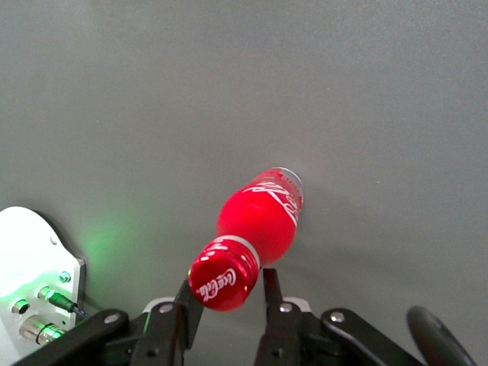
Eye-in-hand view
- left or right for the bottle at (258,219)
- right
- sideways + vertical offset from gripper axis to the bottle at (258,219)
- 1.6cm to the right; 3.2cm up
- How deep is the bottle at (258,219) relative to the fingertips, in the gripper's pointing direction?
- around 1.3cm
